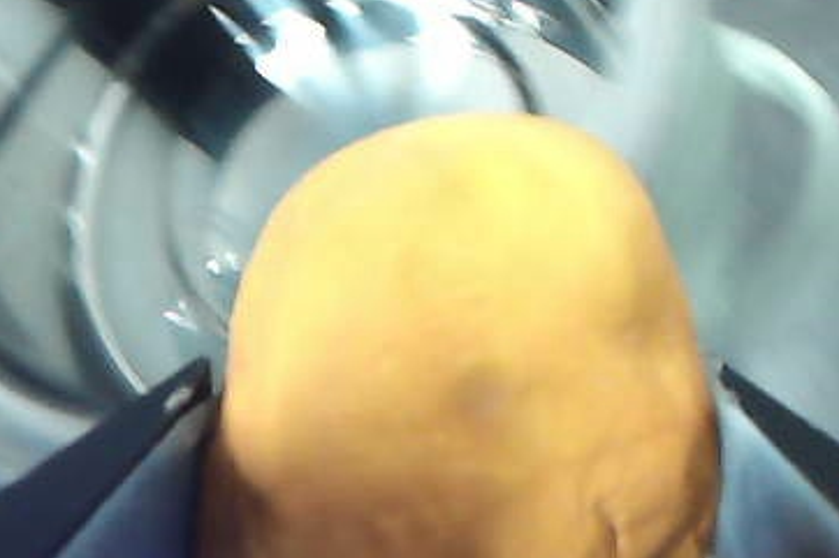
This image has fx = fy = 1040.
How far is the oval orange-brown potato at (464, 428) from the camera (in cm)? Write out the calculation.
Actual size ≈ 5.1 cm
Endpoints: (219, 428), (715, 428)
Size in pixels = 715 - 219 = 496 px
Depth = focal length · actual size / size in pixels = 1040 · 5.1 / 496 = 10.7 cm
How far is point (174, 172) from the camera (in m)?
0.368
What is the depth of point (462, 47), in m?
0.362
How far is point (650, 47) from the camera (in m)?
0.228
